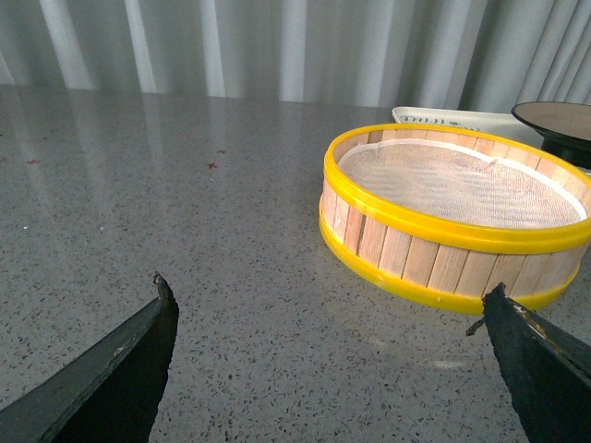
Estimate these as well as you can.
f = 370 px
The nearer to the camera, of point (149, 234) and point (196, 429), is point (196, 429).
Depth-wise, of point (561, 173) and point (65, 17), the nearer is point (561, 173).
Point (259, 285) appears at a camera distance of 0.263 m.
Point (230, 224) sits 0.331 m from the camera.
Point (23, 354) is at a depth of 0.205 m.
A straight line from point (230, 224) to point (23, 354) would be 0.174 m long.
